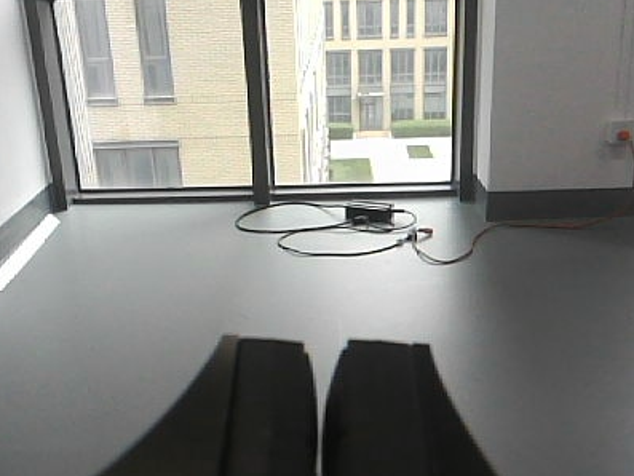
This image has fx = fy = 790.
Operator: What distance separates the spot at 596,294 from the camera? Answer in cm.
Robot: about 222.9 cm
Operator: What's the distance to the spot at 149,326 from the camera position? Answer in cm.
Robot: about 210.3 cm
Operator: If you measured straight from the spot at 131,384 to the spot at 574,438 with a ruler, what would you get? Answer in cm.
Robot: about 97.7 cm
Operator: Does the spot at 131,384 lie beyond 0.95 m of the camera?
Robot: yes
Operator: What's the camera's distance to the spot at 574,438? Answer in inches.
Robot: about 63.8 in
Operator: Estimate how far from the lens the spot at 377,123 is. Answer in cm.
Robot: about 304.6 cm
